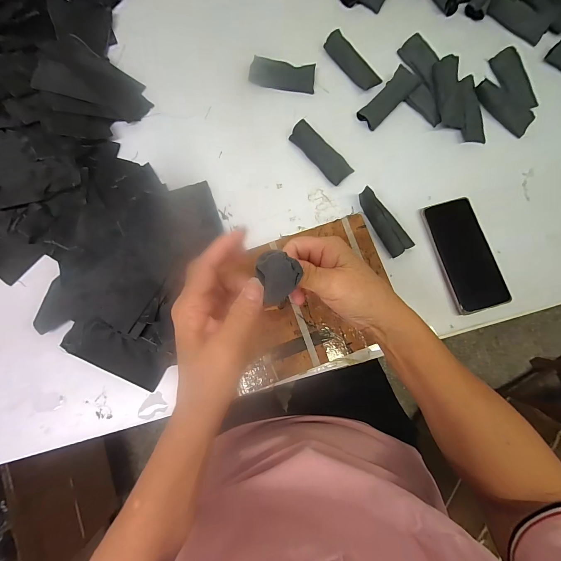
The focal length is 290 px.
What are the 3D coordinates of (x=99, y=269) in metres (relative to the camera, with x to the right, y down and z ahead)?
(-0.236, -0.014, 0.375)

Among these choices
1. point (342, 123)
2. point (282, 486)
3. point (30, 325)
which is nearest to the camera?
point (282, 486)

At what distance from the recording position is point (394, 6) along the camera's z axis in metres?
0.498

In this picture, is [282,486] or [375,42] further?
[375,42]

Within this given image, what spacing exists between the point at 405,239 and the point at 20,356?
0.535 m

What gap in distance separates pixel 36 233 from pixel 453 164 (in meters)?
0.618

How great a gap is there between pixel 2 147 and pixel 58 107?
92 millimetres

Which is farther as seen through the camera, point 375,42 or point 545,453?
point 375,42

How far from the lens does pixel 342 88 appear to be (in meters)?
0.458

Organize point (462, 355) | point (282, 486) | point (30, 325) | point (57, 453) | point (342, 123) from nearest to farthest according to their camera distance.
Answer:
point (282, 486) < point (30, 325) < point (342, 123) < point (57, 453) < point (462, 355)

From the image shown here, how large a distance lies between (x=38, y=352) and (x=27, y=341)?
22 millimetres

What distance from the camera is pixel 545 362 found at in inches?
44.77

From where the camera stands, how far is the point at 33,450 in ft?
1.172

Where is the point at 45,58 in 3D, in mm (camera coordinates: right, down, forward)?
(-338, -320, 413)

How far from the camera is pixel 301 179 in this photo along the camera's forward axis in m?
0.432

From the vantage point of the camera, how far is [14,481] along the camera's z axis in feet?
2.007

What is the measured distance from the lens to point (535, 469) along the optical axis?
8.87 inches

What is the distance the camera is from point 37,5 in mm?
435

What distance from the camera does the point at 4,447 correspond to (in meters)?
0.357

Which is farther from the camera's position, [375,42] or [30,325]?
[375,42]

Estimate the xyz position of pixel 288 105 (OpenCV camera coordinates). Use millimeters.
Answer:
(12, -279, 458)

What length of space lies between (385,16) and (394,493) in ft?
2.244

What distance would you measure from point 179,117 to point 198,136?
44mm
